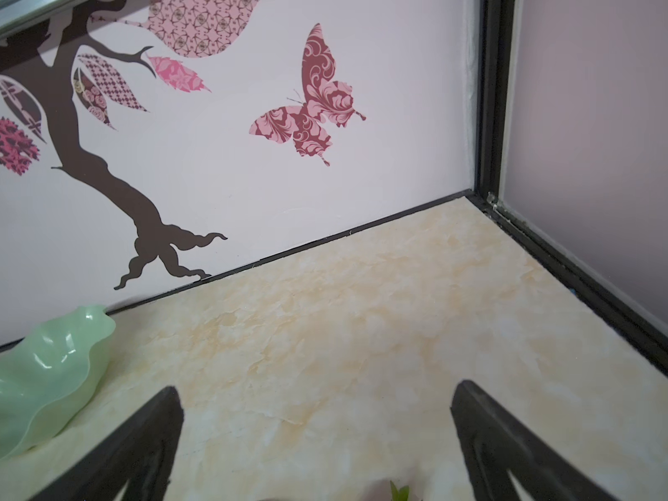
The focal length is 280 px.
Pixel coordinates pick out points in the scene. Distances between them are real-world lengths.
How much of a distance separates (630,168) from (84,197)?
29.19 inches

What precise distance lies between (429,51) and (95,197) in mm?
590

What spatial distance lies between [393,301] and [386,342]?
5.7cm

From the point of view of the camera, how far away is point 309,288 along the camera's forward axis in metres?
0.44

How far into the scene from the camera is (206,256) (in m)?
0.54

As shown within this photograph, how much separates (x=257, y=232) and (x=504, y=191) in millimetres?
451

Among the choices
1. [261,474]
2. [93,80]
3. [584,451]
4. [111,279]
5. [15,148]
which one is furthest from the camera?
[111,279]

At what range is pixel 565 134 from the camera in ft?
1.18

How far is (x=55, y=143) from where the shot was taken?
401 millimetres

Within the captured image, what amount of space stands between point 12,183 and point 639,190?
834mm

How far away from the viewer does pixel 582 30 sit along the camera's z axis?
29.8 centimetres

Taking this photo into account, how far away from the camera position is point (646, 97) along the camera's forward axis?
0.27 m

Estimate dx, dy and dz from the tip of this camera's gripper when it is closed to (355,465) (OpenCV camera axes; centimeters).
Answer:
(2.5, 13.2, 16.3)

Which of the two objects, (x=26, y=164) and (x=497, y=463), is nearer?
(x=497, y=463)

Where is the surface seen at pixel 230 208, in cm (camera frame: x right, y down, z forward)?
(-19.2, -7.3, 50.6)

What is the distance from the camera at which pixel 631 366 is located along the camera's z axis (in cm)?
26.3

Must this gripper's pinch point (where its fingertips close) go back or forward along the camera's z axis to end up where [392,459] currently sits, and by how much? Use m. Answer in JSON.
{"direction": "forward", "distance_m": 0.160}

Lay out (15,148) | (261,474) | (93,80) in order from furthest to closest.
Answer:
(15,148)
(93,80)
(261,474)

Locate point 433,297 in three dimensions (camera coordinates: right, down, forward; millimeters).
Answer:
(124, 54, 367)

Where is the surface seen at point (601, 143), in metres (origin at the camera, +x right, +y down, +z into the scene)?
(0.289, -0.109, 0.318)

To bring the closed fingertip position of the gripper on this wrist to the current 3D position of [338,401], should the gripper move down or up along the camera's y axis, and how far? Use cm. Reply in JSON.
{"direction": "down", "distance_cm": 10.2}

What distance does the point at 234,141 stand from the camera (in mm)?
448

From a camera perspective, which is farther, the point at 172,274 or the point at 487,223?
the point at 172,274

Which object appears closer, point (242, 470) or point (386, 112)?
point (242, 470)

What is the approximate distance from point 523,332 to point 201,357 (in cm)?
40.0

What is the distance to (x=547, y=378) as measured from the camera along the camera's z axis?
271mm

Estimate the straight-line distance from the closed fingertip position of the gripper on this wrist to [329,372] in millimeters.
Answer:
247
